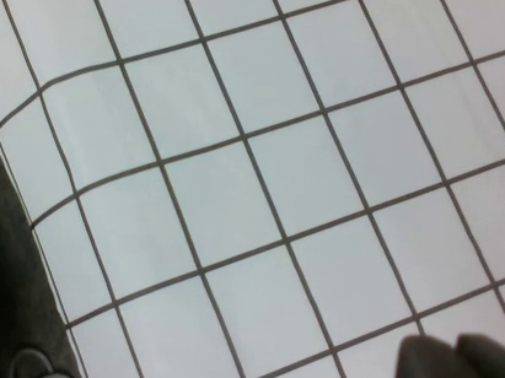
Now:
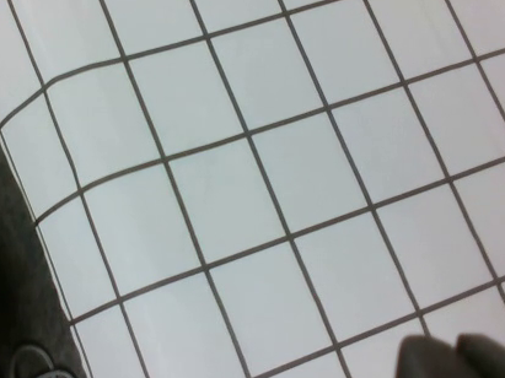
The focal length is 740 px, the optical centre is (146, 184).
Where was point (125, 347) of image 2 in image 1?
[121, 351]
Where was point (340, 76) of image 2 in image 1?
[337, 79]
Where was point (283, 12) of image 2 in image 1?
[279, 16]
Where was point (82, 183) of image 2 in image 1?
[78, 186]
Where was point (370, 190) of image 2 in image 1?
[366, 194]
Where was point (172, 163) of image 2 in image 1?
[168, 167]
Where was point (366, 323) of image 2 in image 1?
[363, 327]
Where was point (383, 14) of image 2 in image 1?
[380, 17]
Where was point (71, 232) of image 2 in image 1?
[67, 235]
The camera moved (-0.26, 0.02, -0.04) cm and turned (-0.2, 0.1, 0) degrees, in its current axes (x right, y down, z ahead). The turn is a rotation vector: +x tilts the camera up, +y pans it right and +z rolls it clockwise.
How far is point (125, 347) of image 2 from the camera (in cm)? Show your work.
In image 1: (121, 351)
Lens distortion: small
Corrected for the turn = (121, 351) rotated by (0.2, -0.1, 0) degrees = (120, 348)
Shift in x = 120 - 125 = -5 px, too small to triangulate
Estimated depth ~ 30.8 cm
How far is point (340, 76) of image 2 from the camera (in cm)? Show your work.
In image 1: (337, 79)
Lens distortion: small
Corrected for the turn = (337, 79) rotated by (0.2, -0.1, 0) degrees = (336, 76)
Shift in x = 336 - 340 = -4 px, too small to triangulate
Estimated depth ~ 34.8 cm
